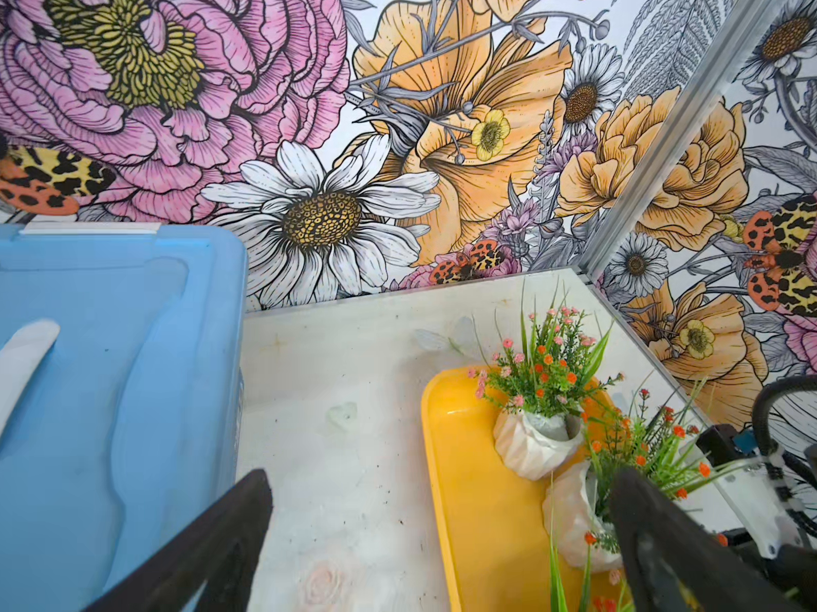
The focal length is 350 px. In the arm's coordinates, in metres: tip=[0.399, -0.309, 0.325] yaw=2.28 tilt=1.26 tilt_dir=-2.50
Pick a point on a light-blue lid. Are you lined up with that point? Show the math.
Light-blue lid: pixel (115, 456)
Where the gripper would land if lowered vertically: (372, 609)
Gap right in the image ≈ -0.167 m
Gap up in the image ≈ 0.047 m
Image right, in the arm's axes = (cos(yaw), sin(yaw)) = (cos(2.28), sin(2.28)) = (-0.651, 0.759)
Image up, in the arm's axes = (-sin(yaw), cos(yaw)) = (-0.759, -0.651)
Move = gap right × image right + gap up × image up = -0.167 × (-0.651, 0.759) + 0.047 × (-0.759, -0.651) = (0.073, -0.157) m
Target = tip + move = (0.399, -0.309) + (0.073, -0.157) = (0.472, -0.466) m
Distance to move = √(0.073² + (-0.157)²) = 0.173 m
Lined up (within 0.02 m)? 0.173 ≥ 0.02, so no
